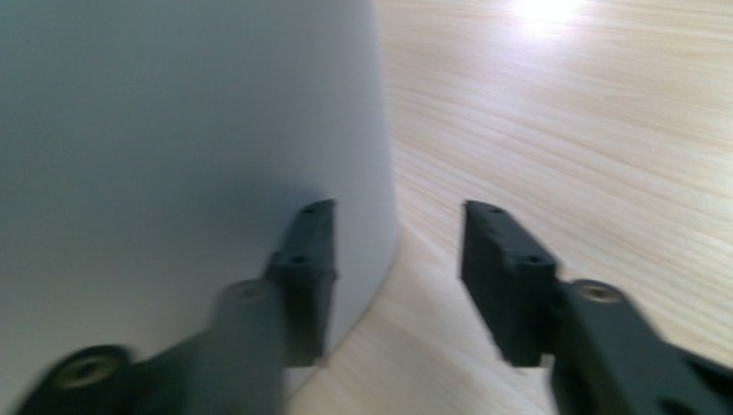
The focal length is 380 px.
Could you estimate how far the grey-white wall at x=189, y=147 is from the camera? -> Estimated at 7.7 cm.
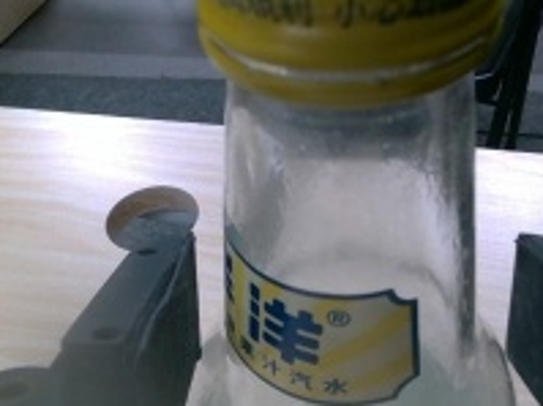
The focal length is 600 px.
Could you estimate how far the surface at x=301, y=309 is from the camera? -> Estimated at 7.2 cm.
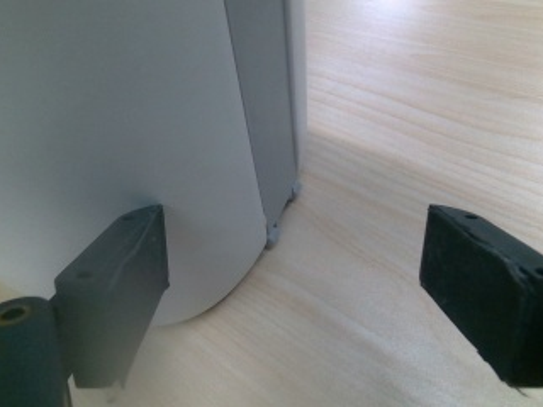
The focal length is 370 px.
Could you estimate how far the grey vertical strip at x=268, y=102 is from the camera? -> Estimated at 12.7 cm.
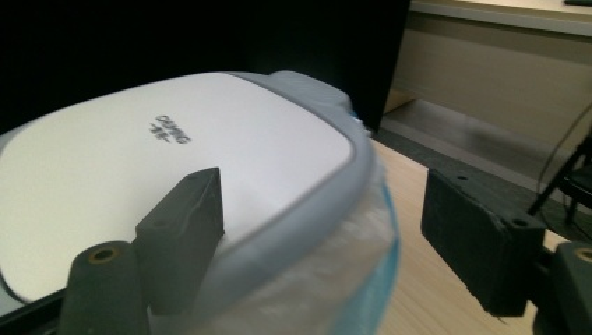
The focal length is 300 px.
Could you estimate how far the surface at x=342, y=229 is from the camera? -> Estimated at 12.8 cm.
